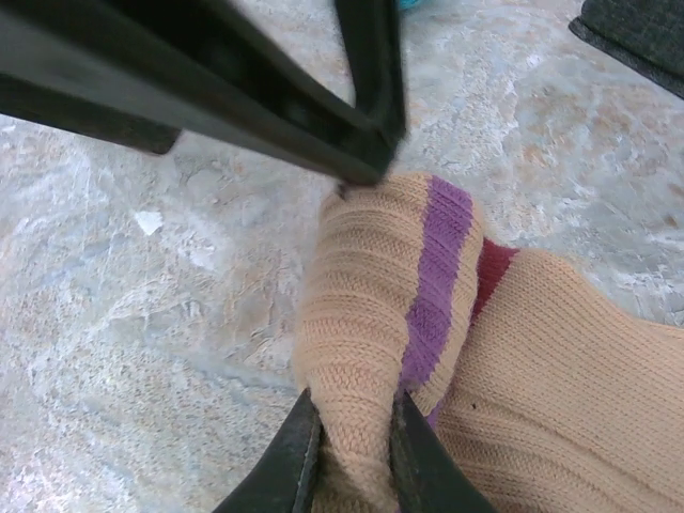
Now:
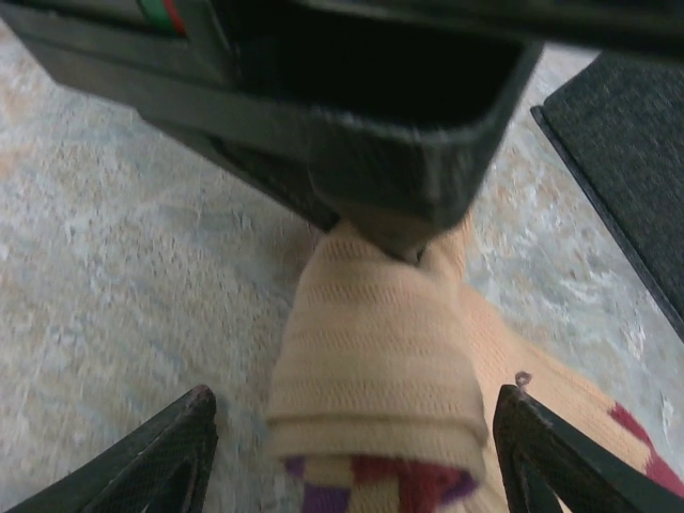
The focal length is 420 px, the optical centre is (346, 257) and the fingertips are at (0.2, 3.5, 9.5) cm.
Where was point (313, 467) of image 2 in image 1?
out of view
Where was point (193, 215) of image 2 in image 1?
[141, 320]
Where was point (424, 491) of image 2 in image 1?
out of view
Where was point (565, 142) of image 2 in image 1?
[628, 46]
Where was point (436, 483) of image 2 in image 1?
out of view
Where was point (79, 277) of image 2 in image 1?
[39, 414]
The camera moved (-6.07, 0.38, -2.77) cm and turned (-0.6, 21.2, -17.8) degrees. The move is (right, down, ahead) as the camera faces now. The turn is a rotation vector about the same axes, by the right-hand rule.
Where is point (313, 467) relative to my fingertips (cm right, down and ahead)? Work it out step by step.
In image 1: out of view, so can't triangulate
Estimated depth ≈ 8.0 cm
Right of the camera = (x - centre x) · depth / focal length = (313 - 346) · 8.0 / 420 = -0.6 cm
Down from the camera = (y - centre y) · depth / focal length = (467 - 257) · 8.0 / 420 = 4.0 cm
From the fingertips = (right, down, depth) - fingertips = (-0.6, 4.0, 8.0) - (0.2, 3.5, 9.5) = (-0.8, 0.5, -1.5) cm
Between the fingers? yes
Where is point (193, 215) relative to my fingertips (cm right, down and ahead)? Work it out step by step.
In image 1: (141, 320)
Lens distortion: small
Without the rotation = (141, 320) rotated by (0.6, -21.2, 17.8) degrees = (-119, 219)
Disparity in x = -119 - 193 = -312 px
Pixels from centre = -119 - 346 = -465 px
Depth = (focal length · move right - pixels from centre · move ahead) / disparity = (420 · (-6.07) - (-465) · (-2.77)) / (-312) = (-2549.4 - 1288.05) / (-312) = -3837.45 / (-312) = 12.3 cm
Right of the camera = (x - centre x) · depth / focal length = (193 - 346) · 12.3 / 420 = -4.5 cm
Down from the camera = (y - centre y) · depth / focal length = (215 - 257) · 12.3 / 420 = -1.2 cm
From the fingertips = (right, down, depth) - fingertips = (-4.5, -1.2, 12.3) - (0.2, 3.5, 9.5) = (-4.7, -4.7, 2.8) cm
Between the fingers? no
